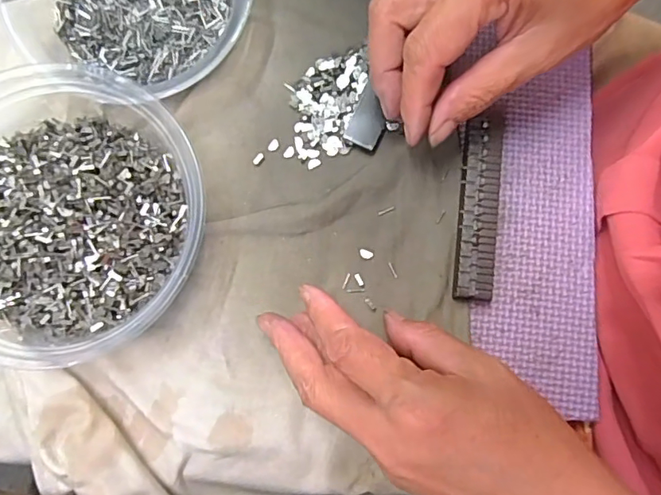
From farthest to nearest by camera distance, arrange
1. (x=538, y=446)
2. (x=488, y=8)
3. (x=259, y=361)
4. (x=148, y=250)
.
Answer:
(x=259, y=361) > (x=148, y=250) > (x=488, y=8) > (x=538, y=446)

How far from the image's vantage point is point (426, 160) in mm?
287

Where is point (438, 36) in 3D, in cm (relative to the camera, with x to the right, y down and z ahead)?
(4.4, -8.5, 21.9)

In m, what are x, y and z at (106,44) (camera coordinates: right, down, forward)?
(-0.119, -0.107, 0.283)

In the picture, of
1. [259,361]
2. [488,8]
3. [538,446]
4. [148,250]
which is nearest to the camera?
[538,446]

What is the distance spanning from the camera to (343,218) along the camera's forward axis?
28.0 cm

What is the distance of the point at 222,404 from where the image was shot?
259 mm

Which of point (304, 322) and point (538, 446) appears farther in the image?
point (304, 322)

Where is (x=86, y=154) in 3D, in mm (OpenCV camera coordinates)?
(-115, -44, 248)

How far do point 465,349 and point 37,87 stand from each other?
0.227 metres

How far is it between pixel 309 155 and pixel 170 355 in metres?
0.128

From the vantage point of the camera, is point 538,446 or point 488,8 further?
point 488,8

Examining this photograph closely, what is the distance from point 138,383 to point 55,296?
6.2 centimetres

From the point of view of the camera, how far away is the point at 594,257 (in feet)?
0.924

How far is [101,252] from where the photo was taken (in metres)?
0.232

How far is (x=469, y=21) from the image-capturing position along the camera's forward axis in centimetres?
21.4

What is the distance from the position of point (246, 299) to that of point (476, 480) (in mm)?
139

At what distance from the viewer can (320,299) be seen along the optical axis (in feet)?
0.759

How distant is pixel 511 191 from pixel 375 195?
0.244 ft

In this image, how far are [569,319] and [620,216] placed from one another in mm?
57

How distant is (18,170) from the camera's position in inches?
9.65

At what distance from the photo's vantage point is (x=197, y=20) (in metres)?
0.282

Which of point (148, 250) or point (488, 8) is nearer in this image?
point (488, 8)
